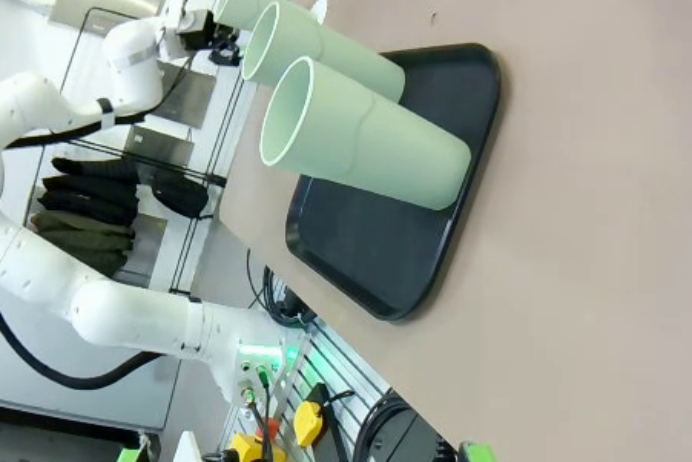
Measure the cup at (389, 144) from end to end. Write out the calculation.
True size ≈ 16.9 cm
Opposite edges: (268, 104), (465, 170)
Apparent size = √((465 - 268)² + (170 - 104)²) = 208 px
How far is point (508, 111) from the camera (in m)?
0.406
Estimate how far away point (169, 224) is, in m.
4.432
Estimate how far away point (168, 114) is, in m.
4.126
